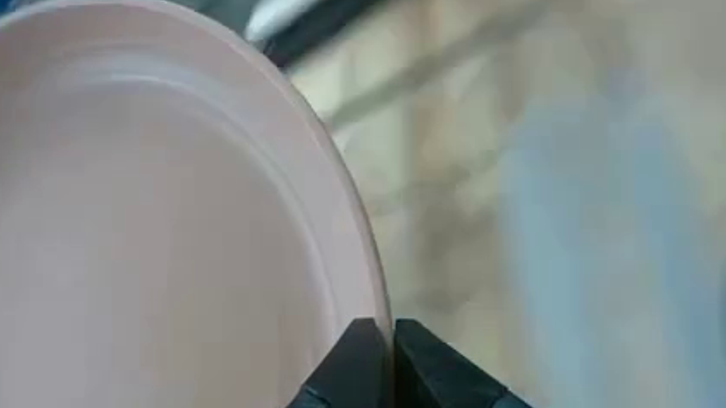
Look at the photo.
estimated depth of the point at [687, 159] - 37.9 cm
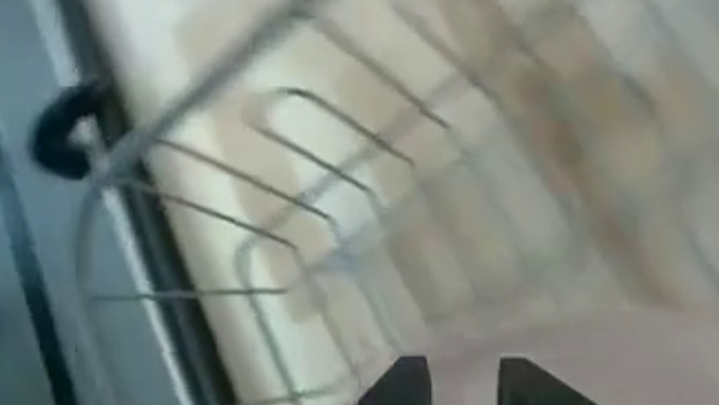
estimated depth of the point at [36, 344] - 175.7 cm
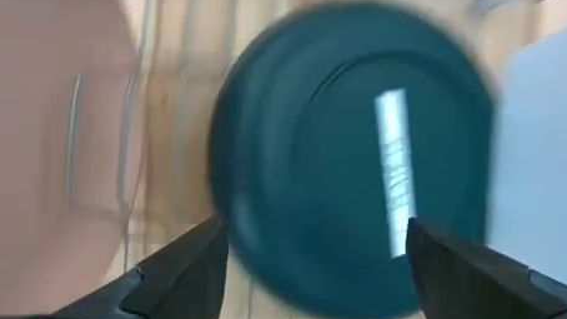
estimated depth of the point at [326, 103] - 21.3 cm
